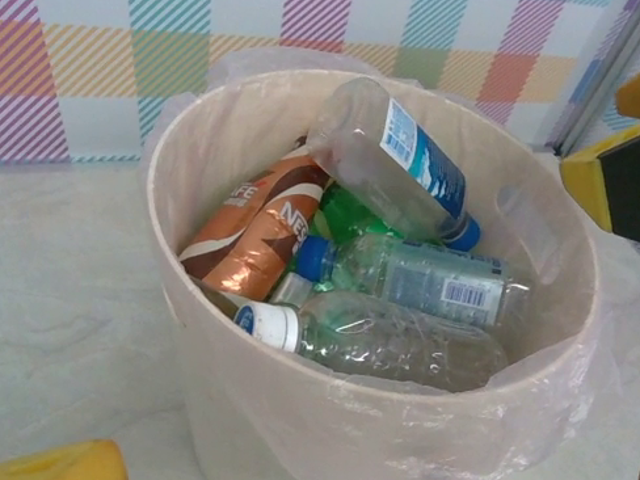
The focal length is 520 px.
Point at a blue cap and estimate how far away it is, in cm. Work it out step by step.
Location: (314, 248)
Edge pixels: (307, 278), (317, 236)
Apparent span = √((317 - 307)² + (278 - 236)²) = 43 px
Physical span ≈ 3.0 cm
Depth = focal length × physical span / apparent span = 520 × 3.0 / 43 = 36.3 cm
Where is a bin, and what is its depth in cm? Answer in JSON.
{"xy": [311, 451], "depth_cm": 22.6}
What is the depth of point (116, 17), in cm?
56.5
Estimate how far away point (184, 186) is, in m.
0.33
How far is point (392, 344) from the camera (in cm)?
26.2
